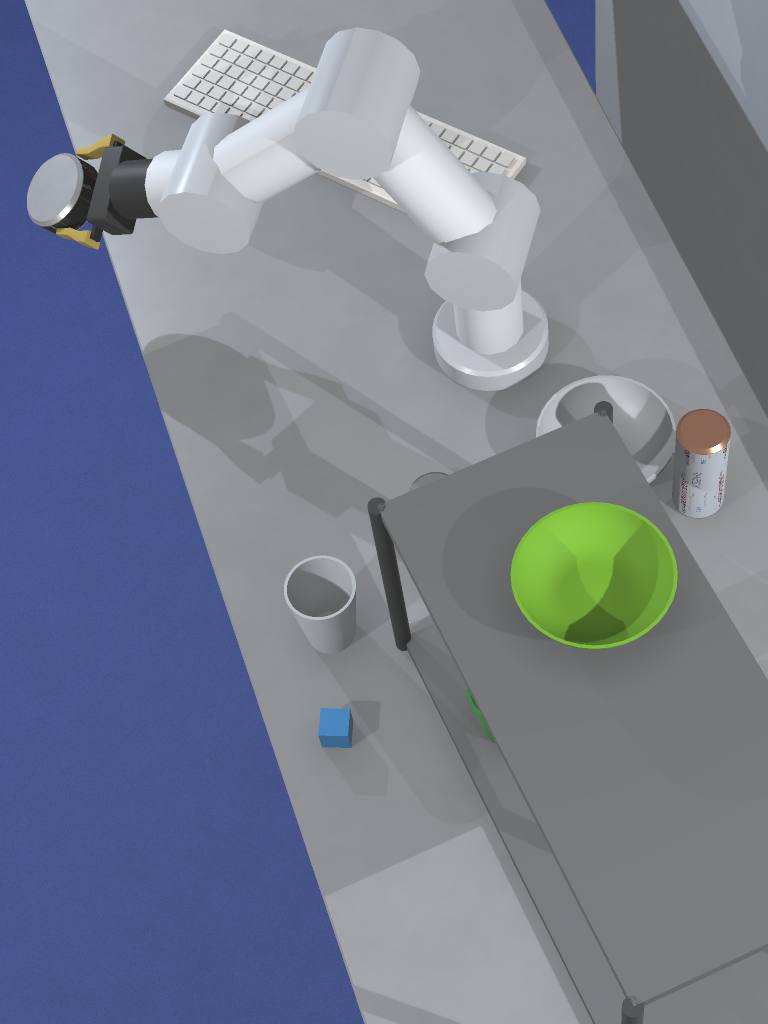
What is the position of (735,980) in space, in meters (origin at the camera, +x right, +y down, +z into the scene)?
(0.317, 0.422, 1.729)

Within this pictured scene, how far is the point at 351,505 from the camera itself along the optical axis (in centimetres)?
203.3

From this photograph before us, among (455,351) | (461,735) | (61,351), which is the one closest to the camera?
(461,735)

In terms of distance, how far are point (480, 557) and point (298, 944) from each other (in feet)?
3.77

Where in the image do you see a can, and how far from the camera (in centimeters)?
[61, 193], 206.6 centimeters

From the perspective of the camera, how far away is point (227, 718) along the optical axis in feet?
9.30

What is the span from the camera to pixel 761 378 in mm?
2770

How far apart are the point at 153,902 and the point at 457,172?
1272 millimetres

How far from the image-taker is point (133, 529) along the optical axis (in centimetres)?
301.5

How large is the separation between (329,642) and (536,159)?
67.5 cm

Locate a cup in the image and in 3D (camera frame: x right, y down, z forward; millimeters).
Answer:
(323, 597), at (-61, 87, 1947)

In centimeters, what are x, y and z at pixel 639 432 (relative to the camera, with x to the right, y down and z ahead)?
(27.1, -8.4, 203.6)

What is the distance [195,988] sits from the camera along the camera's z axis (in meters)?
2.64

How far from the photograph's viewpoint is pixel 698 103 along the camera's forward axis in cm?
263.3

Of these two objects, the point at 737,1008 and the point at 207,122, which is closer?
the point at 737,1008

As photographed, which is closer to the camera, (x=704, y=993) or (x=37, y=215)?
(x=704, y=993)

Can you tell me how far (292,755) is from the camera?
1896 mm

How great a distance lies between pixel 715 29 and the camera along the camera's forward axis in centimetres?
246.5

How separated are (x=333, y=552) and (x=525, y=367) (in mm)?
291
